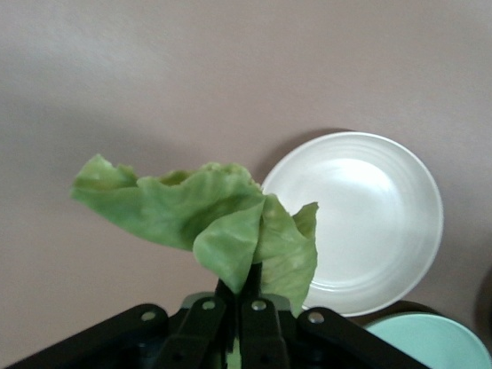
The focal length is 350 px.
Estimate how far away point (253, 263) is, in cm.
14.2
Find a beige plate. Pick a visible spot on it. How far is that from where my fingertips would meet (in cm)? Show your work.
Where the fingertips would meet: at (242, 289), depth ≈ 16.4 cm
Beige plate: at (368, 219), depth ≈ 36.9 cm
Ahead = object depth - fingertip depth = 36.9 - 16.4 = 20.5 cm
Right of the fingertips ≈ 12.2 cm
Down from the fingertips ≈ 0.2 cm
Straight-line distance = sqrt(ahead^2 + right^2 + down^2) = sqrt(20.5^2 + 12.2^2 + 0.2^2) = 23.9 cm
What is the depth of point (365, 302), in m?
0.372
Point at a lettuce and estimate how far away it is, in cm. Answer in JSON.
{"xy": [208, 223], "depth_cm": 14.0}
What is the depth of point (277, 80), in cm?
34.9
